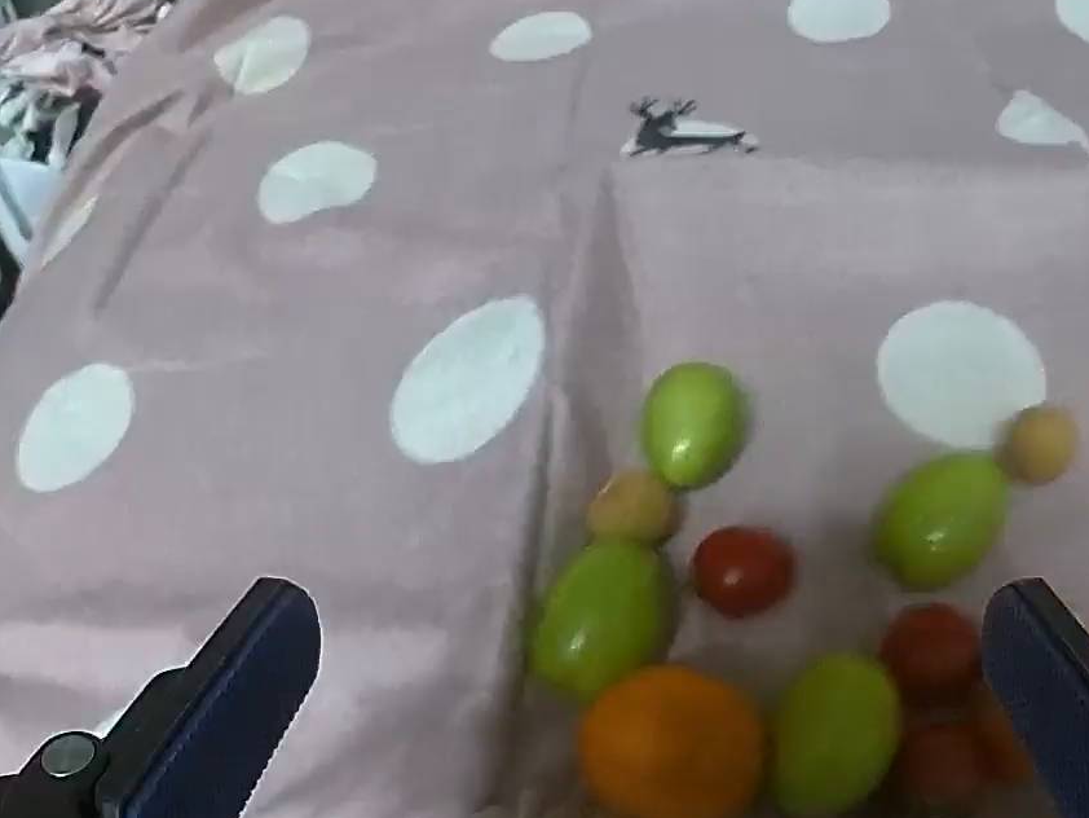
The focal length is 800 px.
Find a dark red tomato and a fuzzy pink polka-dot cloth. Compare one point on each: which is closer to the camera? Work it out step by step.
Dark red tomato: pixel (743, 568), depth ≈ 22.1 cm
Fuzzy pink polka-dot cloth: pixel (922, 89), depth ≈ 43.3 cm
Comparison: 22.1 < 43.3
Closer to the camera: dark red tomato
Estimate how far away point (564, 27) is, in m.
0.517
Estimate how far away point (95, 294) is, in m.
0.348
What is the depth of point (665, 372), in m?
0.277
